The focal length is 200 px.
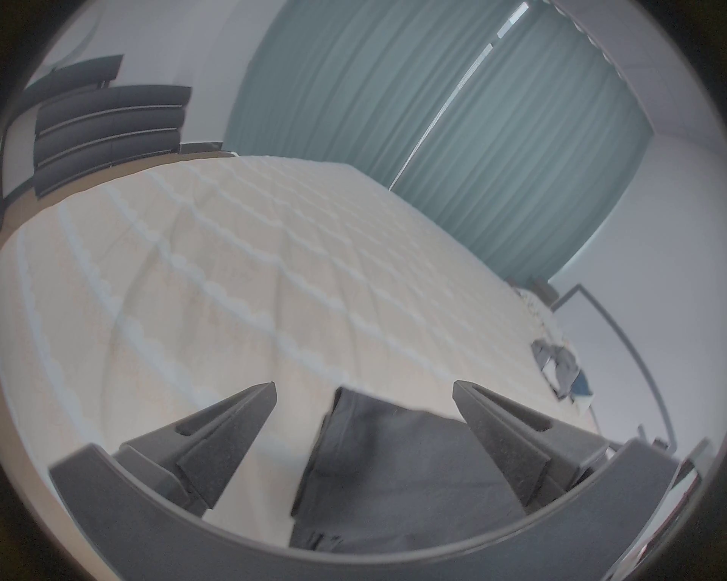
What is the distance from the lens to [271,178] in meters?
0.388

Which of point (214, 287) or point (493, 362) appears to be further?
point (493, 362)

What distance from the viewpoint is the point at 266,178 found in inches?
14.83

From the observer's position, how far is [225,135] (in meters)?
1.400

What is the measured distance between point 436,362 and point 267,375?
212mm

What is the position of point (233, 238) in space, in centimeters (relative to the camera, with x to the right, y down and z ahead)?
(-15.8, -6.5, 21.1)

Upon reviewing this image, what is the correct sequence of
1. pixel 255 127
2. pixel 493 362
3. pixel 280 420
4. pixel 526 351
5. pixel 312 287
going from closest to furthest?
1. pixel 280 420
2. pixel 312 287
3. pixel 493 362
4. pixel 526 351
5. pixel 255 127

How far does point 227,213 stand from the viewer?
0.769 ft

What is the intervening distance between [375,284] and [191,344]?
243mm

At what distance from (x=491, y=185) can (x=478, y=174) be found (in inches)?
5.17

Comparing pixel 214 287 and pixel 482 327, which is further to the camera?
pixel 482 327

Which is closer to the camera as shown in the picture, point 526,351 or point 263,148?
point 526,351

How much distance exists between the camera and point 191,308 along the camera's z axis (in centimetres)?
13.1

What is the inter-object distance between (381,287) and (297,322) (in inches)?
6.22

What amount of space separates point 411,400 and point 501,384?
9.74 inches

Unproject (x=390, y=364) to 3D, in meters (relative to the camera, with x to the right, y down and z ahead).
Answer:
(0.031, 0.082, 0.209)

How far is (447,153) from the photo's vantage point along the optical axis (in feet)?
3.739

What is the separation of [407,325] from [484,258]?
5.256 ft

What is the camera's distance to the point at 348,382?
0.169 m

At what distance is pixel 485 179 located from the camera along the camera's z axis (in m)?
1.166

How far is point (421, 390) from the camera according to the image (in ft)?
0.671

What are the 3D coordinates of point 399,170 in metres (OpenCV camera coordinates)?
(0.274, -0.880, 1.288)

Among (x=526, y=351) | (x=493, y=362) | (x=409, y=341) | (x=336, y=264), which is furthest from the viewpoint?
(x=526, y=351)
